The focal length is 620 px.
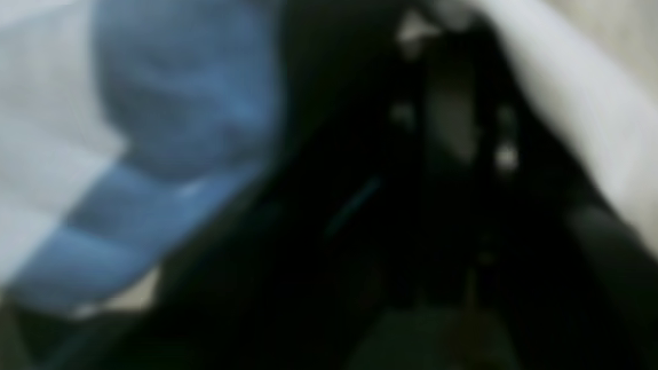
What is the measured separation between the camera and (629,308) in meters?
0.062

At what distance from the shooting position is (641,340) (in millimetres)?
58

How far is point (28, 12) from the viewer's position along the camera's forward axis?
0.124 metres

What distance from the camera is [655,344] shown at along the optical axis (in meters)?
0.058
